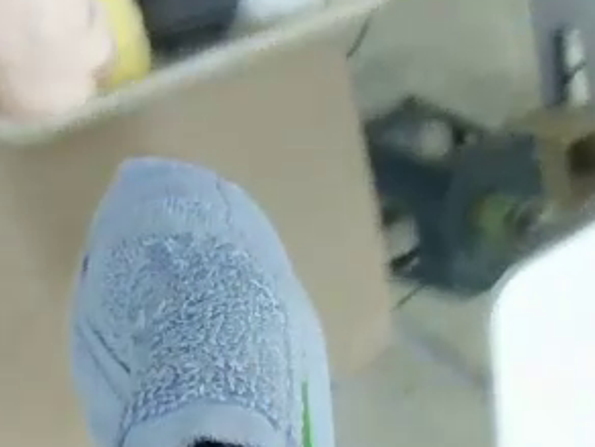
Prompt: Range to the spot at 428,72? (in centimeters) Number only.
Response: 179.5

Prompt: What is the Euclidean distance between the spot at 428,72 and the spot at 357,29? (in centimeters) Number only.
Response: 23.4

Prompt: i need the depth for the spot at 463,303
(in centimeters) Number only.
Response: 206.1

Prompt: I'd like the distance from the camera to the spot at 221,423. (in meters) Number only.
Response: 0.095

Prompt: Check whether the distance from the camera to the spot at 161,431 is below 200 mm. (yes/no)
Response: yes

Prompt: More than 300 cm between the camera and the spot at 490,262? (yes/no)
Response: no

